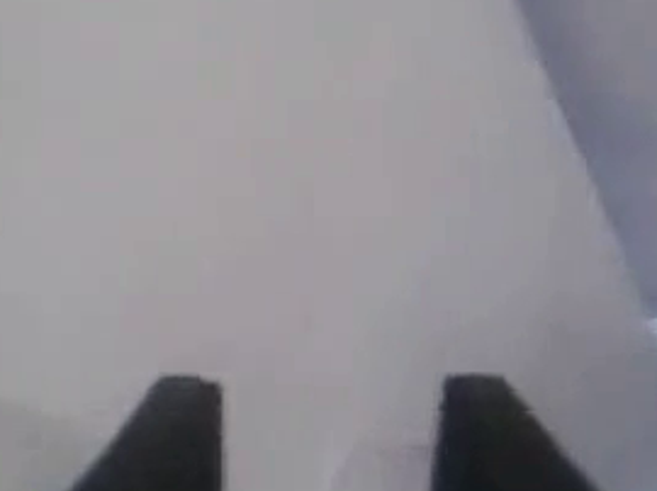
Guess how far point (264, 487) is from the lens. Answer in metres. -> 0.357
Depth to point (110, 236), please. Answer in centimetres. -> 29.4
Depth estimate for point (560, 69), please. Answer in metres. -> 0.715
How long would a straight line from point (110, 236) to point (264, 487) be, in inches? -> 4.0
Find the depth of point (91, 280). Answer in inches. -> 11.3
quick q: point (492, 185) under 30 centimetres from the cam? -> no
